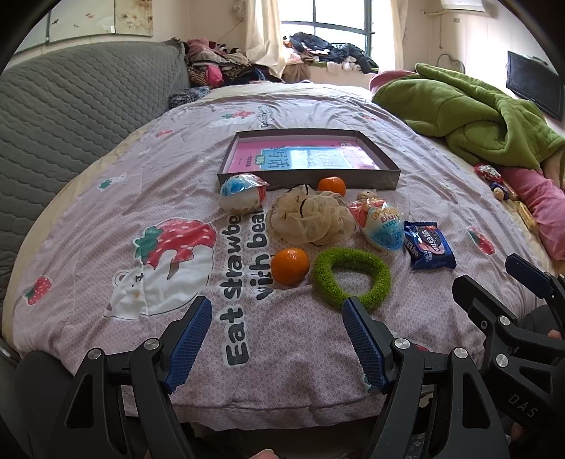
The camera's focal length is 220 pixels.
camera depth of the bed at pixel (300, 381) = 5.9 inches
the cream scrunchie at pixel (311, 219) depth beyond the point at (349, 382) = 3.1 inches
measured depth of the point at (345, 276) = 8.3 inches
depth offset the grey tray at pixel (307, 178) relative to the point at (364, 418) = 7.6 inches
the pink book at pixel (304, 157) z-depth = 16.0 inches
